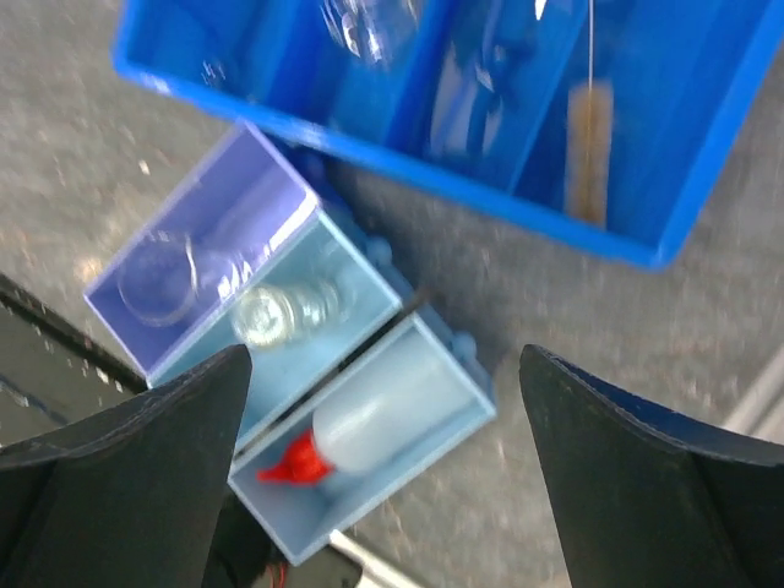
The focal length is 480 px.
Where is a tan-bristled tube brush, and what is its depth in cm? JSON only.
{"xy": [589, 141], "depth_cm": 28.6}
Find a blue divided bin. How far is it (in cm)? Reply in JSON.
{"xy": [684, 64], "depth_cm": 30.7}
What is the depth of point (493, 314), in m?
0.345
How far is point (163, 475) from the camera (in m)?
0.094
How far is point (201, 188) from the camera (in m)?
0.313
